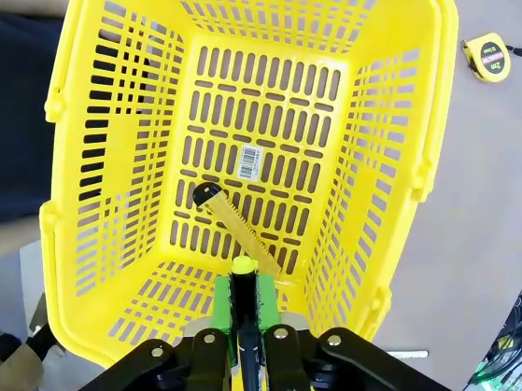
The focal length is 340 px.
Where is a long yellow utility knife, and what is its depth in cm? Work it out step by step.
Pixel: (237, 234)
Endpoints: (198, 185), (280, 269)
Apparent size = √((280 - 198)² + (269 - 185)²) = 117 px
Physical size ≈ 14.5 cm
Distance = focal length · physical size / apparent size = 340 · 14.5 / 117 = 42.1 cm
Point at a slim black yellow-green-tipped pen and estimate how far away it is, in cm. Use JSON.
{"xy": [244, 267], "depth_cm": 14.3}
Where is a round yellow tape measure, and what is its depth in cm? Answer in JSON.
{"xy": [486, 57], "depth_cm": 29.4}
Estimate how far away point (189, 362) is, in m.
0.098
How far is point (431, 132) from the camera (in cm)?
17.6
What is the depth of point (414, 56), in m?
0.209
